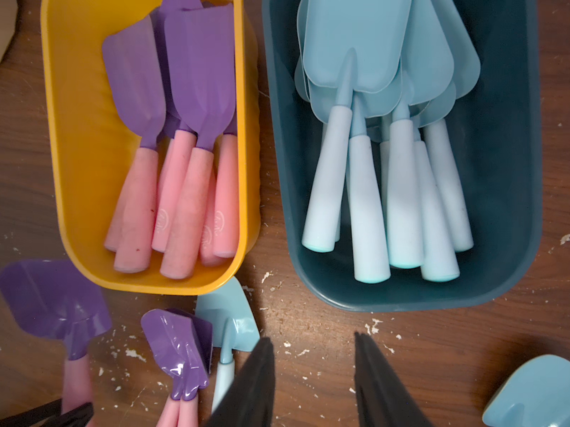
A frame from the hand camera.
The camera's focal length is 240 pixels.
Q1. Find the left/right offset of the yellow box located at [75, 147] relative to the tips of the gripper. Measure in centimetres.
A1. Left 20.4 centimetres

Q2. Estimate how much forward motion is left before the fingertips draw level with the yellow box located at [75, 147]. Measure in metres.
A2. 0.154 metres

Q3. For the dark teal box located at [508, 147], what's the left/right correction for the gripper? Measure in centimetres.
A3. Right 14.7 centimetres

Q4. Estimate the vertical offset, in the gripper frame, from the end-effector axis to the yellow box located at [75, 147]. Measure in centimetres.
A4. Up 4.1 centimetres

